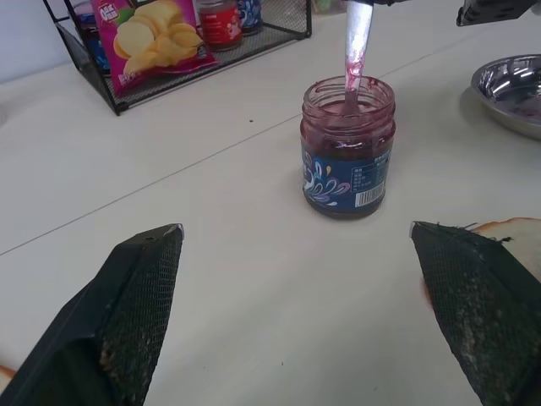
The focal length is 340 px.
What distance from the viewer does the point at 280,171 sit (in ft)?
0.898

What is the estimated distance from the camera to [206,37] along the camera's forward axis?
476mm

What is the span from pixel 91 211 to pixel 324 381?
0.711 feet

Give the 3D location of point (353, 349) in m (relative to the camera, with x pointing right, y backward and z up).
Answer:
(0.042, -0.165, -0.071)

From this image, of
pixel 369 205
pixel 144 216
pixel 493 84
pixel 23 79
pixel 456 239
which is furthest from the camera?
pixel 23 79

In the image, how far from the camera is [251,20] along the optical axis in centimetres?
50.3

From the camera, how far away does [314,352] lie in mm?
167

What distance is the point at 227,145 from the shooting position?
31.1cm

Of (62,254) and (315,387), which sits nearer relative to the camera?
(315,387)

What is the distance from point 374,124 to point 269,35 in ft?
1.296

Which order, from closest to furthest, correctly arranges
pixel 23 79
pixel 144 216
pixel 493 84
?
pixel 144 216, pixel 493 84, pixel 23 79

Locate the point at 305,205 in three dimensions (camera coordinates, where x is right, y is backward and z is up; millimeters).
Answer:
(26, -242, 1)

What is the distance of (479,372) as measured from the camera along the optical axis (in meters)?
0.071

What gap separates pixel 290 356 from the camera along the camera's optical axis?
167mm

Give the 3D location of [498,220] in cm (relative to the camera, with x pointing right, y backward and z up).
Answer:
(14.8, -21.3, -0.9)

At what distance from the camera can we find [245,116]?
345 millimetres

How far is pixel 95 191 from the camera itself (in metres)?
0.285

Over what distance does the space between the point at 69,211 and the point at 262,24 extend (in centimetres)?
42.3

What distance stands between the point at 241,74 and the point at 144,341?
1.311ft

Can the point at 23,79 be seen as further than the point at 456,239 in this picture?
Yes

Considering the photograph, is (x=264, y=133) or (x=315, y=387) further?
(x=264, y=133)

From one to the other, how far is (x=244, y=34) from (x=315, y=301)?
457mm

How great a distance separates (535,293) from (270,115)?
0.996 ft
